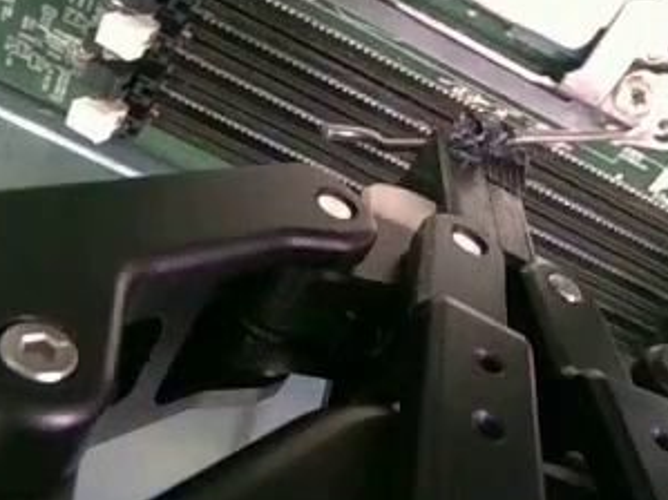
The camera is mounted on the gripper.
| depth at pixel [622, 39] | 6 inches |
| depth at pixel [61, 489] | 3 inches |
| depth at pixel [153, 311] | 4 inches |
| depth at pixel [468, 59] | 7 inches |
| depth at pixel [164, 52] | 7 inches |
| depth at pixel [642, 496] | 3 inches |
